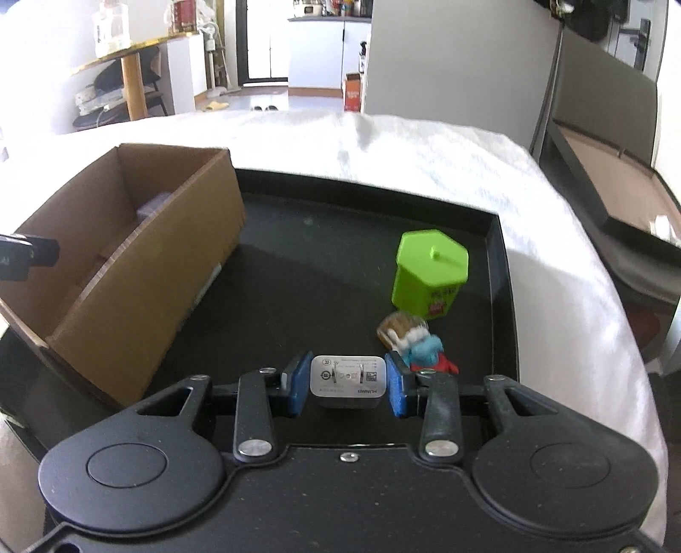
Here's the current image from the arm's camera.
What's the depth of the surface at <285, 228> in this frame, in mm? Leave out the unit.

291

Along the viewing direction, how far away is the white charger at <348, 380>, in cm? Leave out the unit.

12.3

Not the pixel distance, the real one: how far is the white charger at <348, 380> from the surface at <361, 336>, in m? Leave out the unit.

0.092

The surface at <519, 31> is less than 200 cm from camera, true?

Yes

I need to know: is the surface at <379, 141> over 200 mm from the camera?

Yes

